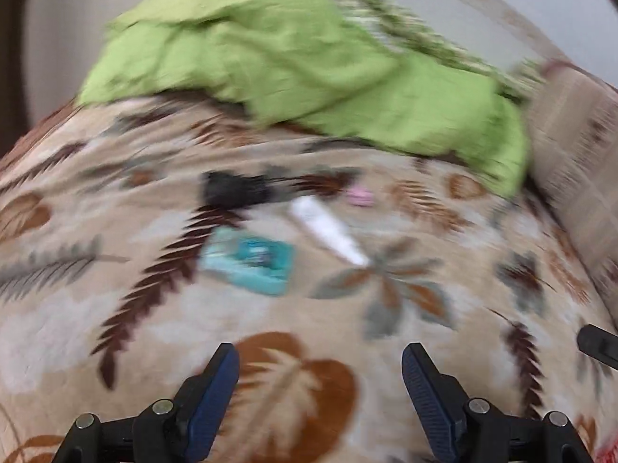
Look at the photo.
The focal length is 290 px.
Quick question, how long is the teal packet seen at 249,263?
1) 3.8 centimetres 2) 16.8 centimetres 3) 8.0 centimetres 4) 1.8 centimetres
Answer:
3) 8.0 centimetres
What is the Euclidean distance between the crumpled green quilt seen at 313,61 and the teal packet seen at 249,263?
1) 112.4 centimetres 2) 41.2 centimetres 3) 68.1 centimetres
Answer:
2) 41.2 centimetres
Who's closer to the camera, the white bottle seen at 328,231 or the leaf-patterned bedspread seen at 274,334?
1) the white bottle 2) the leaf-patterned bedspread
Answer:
2) the leaf-patterned bedspread
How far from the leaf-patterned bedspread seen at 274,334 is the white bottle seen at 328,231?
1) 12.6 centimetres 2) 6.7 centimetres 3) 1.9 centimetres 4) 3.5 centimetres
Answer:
1) 12.6 centimetres
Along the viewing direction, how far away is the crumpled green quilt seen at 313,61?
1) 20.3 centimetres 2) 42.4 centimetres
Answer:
2) 42.4 centimetres
